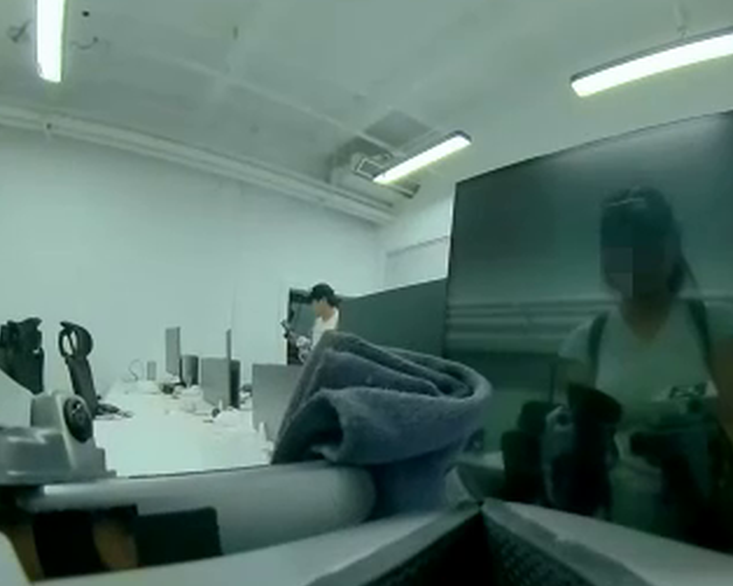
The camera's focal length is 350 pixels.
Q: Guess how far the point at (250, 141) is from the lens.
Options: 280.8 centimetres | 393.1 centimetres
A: 393.1 centimetres
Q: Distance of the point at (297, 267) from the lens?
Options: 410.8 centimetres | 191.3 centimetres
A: 410.8 centimetres
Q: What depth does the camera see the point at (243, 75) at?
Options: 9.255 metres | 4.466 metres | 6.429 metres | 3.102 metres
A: 3.102 metres
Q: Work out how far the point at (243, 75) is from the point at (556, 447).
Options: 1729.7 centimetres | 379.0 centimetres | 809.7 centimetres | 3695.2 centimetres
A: 379.0 centimetres
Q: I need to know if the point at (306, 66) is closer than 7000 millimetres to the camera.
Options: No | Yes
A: Yes
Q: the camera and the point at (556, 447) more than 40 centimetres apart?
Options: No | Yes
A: No
